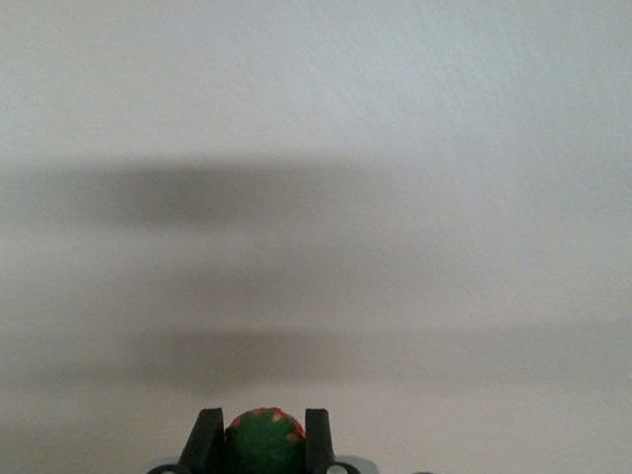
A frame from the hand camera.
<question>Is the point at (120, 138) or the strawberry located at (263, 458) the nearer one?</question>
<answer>the strawberry located at (263, 458)</answer>
